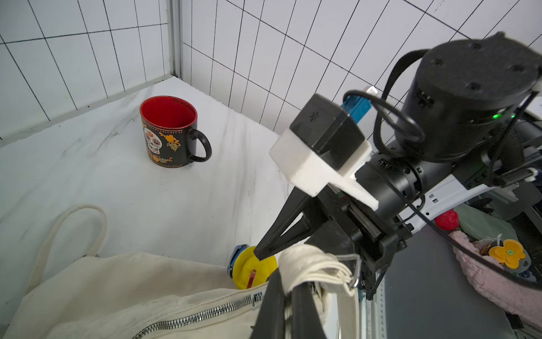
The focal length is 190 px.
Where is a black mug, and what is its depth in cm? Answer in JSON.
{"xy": [168, 114], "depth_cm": 41.2}
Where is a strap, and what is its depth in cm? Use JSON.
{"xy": [96, 245], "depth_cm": 30.2}
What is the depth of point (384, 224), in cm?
14.9
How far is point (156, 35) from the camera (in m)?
0.551
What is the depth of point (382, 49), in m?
0.479
